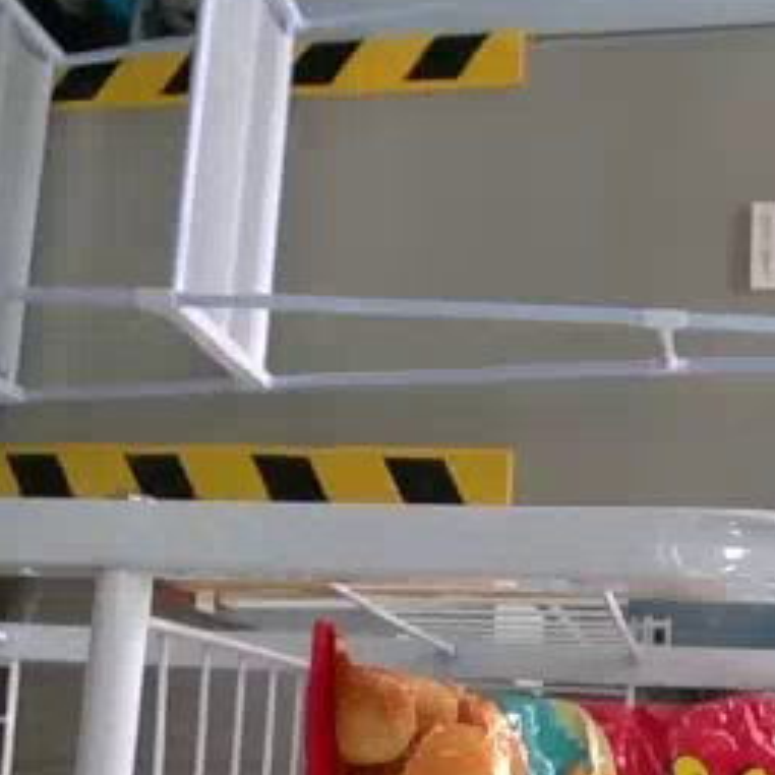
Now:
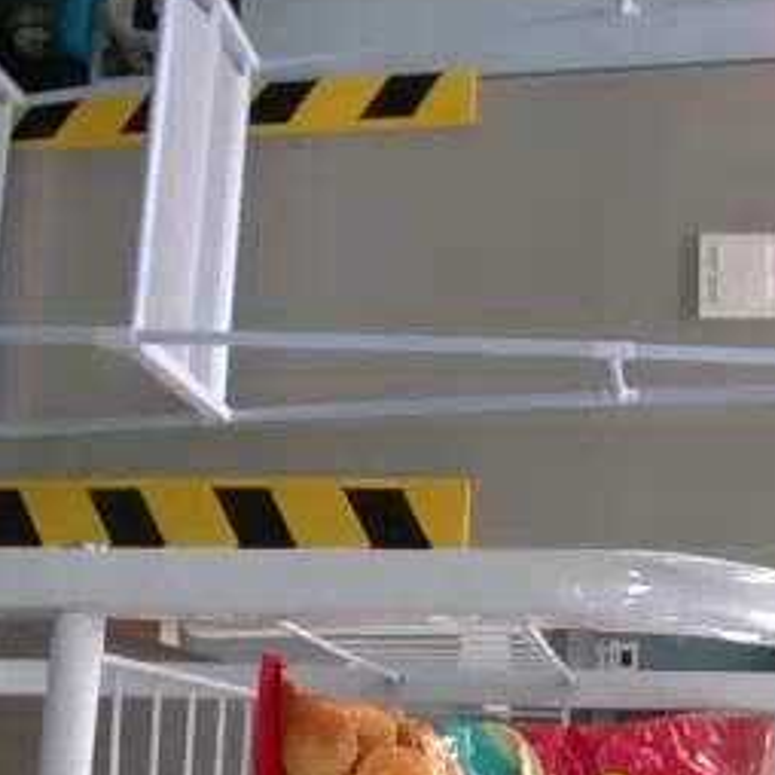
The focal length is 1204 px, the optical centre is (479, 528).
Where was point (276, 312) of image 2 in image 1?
[318, 278]
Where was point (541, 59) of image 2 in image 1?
[591, 19]
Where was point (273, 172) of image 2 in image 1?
[316, 135]
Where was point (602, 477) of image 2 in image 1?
[648, 449]
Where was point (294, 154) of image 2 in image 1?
[338, 116]
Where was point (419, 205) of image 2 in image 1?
[464, 169]
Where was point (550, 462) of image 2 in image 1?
[595, 433]
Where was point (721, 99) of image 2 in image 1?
out of view
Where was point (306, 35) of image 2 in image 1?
out of view
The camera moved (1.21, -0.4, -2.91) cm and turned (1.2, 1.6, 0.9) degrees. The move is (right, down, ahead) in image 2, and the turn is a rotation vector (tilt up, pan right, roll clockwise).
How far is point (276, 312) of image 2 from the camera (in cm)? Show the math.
In image 1: (318, 278)
Lens distortion: small
Corrected for the turn = (318, 278) rotated by (-1.2, -1.6, -0.9) degrees = (281, 306)
Parallax in y = 306 - 312 = -6 px, too small to triangulate
Depth by eye ≈ 173.1 cm
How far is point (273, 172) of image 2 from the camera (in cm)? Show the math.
In image 1: (316, 135)
Lens distortion: small
Corrected for the turn = (316, 135) rotated by (-1.2, -1.6, -0.9) degrees = (277, 164)
Parallax in y = 164 - 172 = -8 px, too small to triangulate
Depth by eye ≈ 178.5 cm
